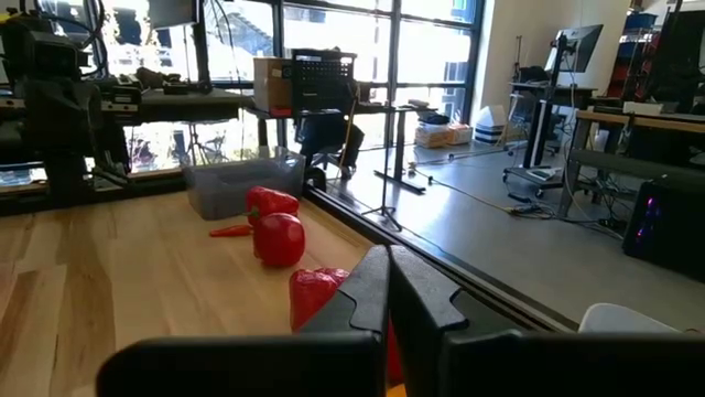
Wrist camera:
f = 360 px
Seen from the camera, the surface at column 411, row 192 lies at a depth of 3.426m.
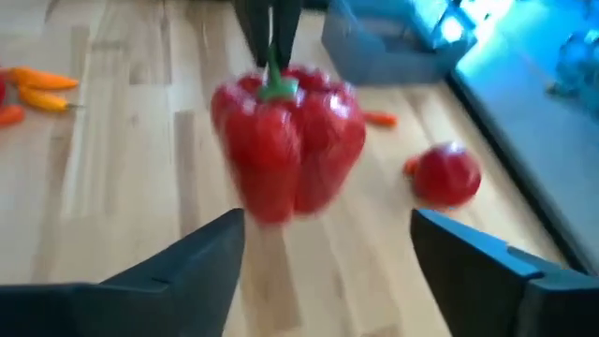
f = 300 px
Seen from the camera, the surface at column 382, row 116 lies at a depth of 0.390m.
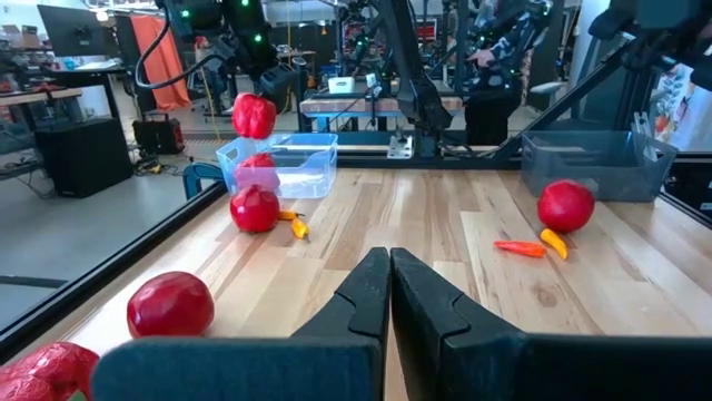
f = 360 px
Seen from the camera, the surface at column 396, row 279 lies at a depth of 0.087m.
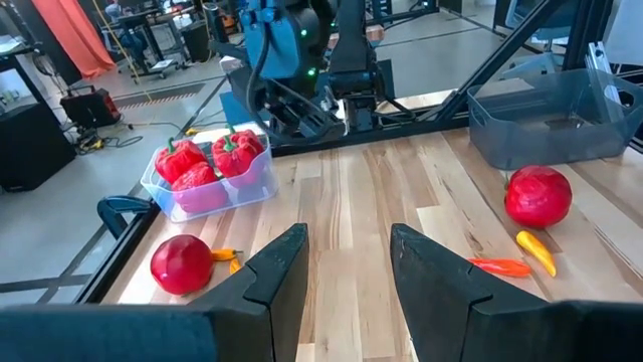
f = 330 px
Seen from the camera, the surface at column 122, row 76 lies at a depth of 5.214m.
